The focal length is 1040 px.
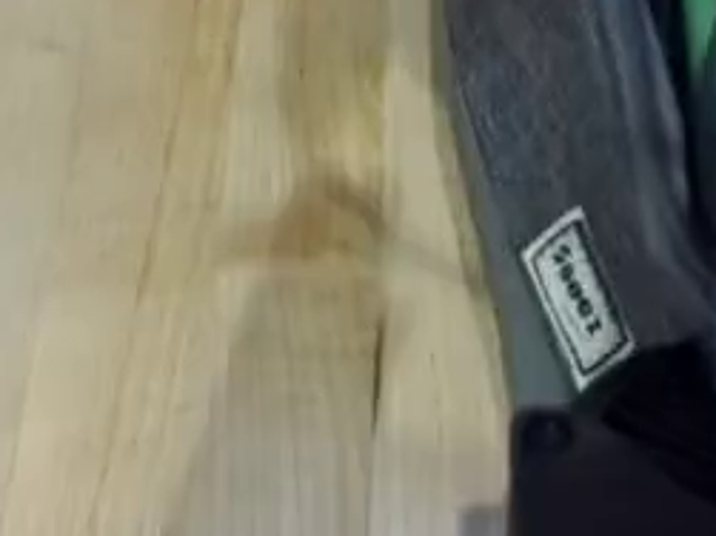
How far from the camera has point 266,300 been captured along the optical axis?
0.946ft

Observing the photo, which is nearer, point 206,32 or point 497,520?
point 497,520

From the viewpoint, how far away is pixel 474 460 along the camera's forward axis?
263 mm

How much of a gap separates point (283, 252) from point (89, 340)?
0.185 feet

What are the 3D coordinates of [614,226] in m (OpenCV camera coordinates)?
(0.052, -0.008, 0.204)

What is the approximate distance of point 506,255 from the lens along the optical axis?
233 millimetres

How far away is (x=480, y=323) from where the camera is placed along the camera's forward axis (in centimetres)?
27.9

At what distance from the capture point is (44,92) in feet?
1.069

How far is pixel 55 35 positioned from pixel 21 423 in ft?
0.404

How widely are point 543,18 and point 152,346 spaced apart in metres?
0.135

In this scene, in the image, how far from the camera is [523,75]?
0.232m

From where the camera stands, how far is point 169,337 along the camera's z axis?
287mm

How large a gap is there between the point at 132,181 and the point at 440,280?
94mm

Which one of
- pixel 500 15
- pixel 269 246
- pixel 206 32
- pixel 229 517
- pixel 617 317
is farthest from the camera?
pixel 206 32

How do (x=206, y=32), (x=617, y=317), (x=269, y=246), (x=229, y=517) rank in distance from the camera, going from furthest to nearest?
(x=206, y=32) → (x=269, y=246) → (x=229, y=517) → (x=617, y=317)

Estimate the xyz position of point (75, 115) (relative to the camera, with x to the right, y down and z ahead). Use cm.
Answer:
(-8.2, -4.5, 32.1)

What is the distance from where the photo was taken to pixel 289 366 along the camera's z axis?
0.917ft

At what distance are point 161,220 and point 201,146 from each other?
2.6cm

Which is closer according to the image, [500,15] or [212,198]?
[500,15]

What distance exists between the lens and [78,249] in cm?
30.2

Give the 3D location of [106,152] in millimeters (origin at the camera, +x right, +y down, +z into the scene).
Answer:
(-71, -33, 315)

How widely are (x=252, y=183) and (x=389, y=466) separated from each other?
9.3 centimetres

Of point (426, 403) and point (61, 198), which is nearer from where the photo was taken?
point (426, 403)
